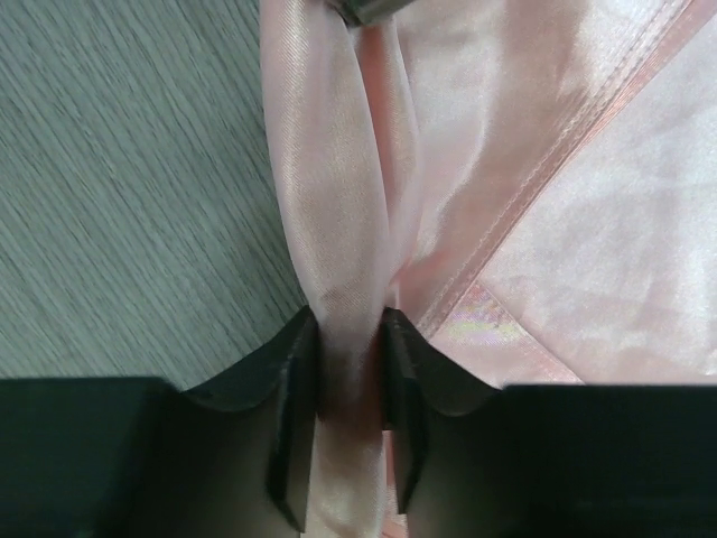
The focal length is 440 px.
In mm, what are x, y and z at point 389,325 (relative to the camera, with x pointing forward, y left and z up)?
(126, -8, -16)

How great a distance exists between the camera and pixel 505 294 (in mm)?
163

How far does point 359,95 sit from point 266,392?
92 millimetres

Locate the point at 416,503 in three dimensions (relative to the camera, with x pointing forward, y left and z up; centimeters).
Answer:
(7.1, -0.9, -3.8)

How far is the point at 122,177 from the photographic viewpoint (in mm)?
138

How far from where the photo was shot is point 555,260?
0.541 feet

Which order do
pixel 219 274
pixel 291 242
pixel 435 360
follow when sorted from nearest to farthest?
pixel 435 360, pixel 291 242, pixel 219 274

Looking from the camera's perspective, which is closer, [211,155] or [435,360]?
[435,360]

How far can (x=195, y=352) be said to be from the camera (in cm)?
14.9

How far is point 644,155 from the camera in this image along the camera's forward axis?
166 millimetres

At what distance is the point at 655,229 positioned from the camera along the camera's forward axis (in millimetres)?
170

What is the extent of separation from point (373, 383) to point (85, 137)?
0.12m

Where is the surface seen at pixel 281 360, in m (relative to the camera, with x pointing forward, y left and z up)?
(0.096, 0.017, -0.020)

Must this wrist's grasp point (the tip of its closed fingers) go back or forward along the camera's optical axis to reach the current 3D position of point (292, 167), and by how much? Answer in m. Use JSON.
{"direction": "back", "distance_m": 0.027}

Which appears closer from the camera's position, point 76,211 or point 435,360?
point 435,360

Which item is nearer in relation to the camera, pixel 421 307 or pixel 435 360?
pixel 435 360

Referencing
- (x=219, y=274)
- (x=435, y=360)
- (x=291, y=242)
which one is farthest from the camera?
(x=219, y=274)

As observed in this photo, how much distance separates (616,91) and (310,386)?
0.15 metres

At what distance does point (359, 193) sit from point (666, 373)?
15.1cm

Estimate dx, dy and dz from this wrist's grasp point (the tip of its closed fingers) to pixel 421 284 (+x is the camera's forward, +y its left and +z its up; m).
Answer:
(0.006, -0.025, 0.012)

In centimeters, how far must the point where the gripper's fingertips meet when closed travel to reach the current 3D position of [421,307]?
2.6

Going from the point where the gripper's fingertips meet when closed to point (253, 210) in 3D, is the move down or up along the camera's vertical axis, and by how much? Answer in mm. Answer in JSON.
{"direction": "up", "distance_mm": 37}

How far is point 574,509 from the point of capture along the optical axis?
29mm

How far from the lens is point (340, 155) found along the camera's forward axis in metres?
0.13

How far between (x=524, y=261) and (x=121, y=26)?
155mm

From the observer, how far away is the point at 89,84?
0.438 ft
